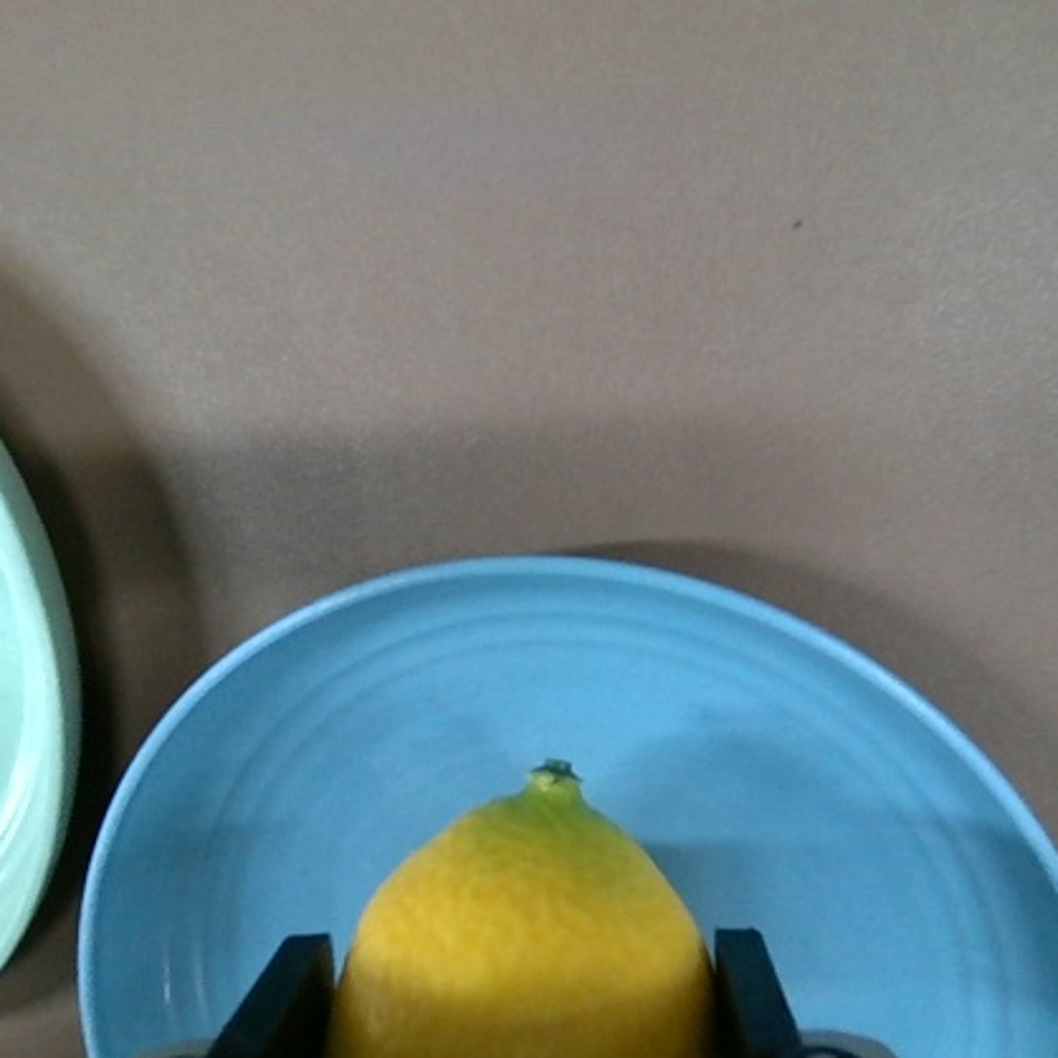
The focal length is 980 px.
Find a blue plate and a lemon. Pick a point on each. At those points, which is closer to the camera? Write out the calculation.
Blue plate: at (811, 803), depth ≈ 17.8 cm
Lemon: at (522, 1051), depth ≈ 12.4 cm
Compare the depths: 12.4 < 17.8
Answer: lemon
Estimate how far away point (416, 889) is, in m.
0.14
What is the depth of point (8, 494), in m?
0.20
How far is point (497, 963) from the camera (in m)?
0.13
